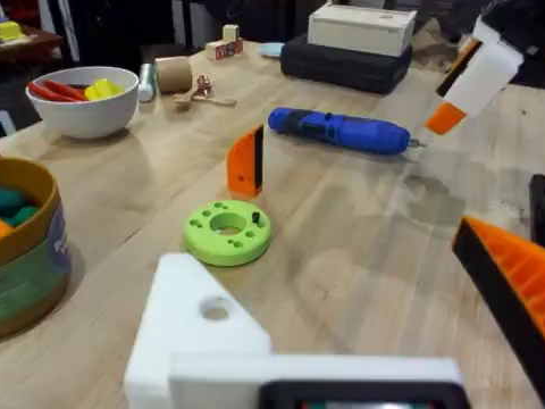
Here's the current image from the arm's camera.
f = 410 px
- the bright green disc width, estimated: 8.6 cm
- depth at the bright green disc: 44.4 cm
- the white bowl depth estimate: 55.9 cm
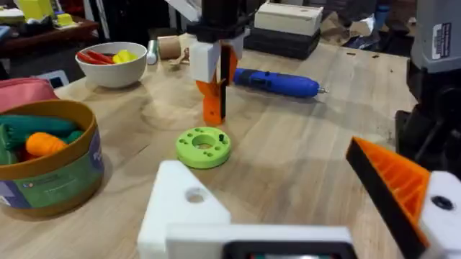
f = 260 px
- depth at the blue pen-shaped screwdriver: 57.1 cm
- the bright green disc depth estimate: 44.4 cm
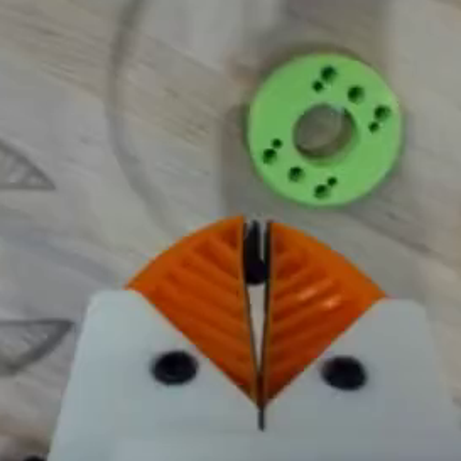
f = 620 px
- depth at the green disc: 34.4 cm
